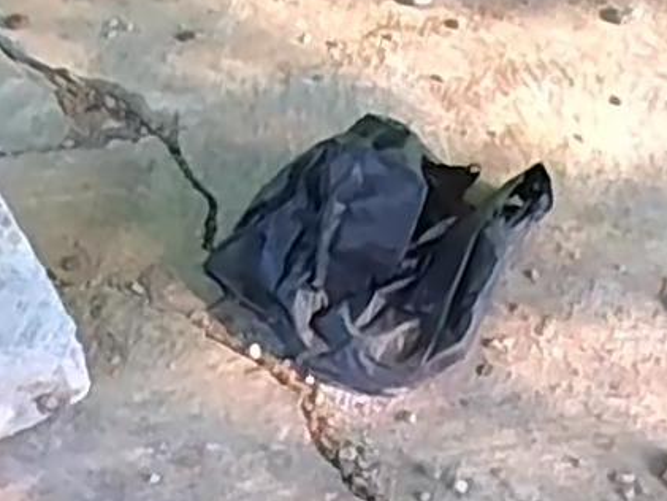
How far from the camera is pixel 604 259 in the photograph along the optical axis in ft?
2.840

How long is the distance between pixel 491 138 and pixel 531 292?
0.153 meters

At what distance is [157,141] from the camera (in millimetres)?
890

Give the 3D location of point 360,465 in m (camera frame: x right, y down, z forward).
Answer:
(0.018, 0.149, 0.730)

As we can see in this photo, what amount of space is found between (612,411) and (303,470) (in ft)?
0.761

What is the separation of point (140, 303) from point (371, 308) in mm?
176

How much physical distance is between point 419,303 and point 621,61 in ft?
1.158

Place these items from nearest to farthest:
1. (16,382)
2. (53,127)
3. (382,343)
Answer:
(16,382) → (382,343) → (53,127)

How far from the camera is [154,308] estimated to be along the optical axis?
793 millimetres

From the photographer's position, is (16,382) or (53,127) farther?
(53,127)

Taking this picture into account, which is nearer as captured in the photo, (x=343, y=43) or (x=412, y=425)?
(x=412, y=425)

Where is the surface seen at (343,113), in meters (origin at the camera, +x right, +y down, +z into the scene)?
(0.007, -0.117, 0.921)

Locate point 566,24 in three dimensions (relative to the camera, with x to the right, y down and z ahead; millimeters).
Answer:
(210, -205, 1007)

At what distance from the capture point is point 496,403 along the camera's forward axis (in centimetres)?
77.6

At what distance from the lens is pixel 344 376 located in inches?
29.74

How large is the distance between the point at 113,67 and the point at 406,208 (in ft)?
1.110

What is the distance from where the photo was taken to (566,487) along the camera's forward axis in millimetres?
744

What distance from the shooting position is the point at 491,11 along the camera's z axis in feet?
3.289

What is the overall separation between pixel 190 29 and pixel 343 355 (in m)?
0.371

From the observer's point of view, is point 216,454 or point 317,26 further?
point 317,26

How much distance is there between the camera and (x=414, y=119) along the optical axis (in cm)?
93.0

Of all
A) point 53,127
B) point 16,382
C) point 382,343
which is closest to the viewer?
point 16,382

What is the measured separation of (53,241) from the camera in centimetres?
82.4
